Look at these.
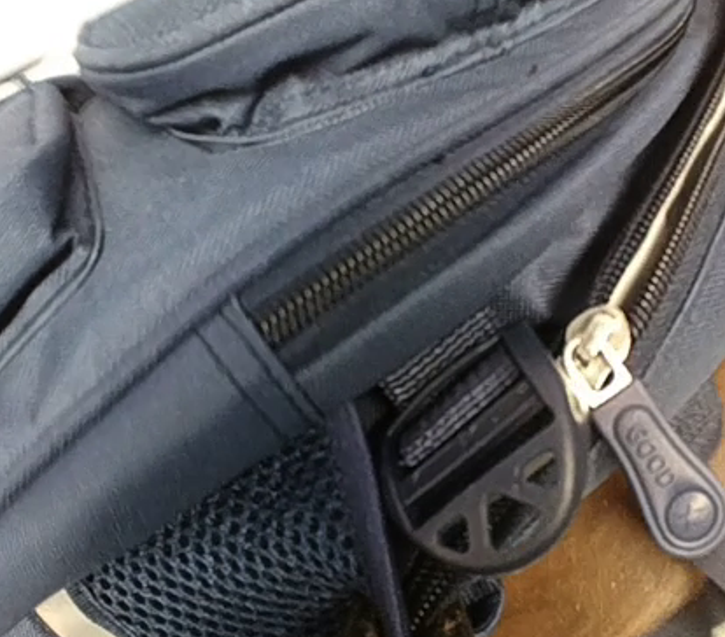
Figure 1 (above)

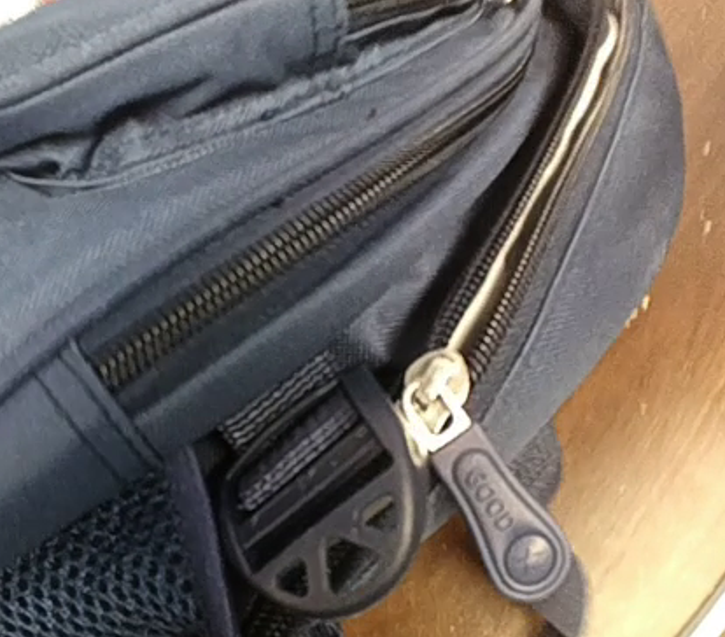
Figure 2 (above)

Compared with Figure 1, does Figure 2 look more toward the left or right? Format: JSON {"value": "right"}
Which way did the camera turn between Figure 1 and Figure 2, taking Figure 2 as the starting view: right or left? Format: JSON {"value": "left"}
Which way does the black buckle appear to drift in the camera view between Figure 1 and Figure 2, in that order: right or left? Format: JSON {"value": "left"}
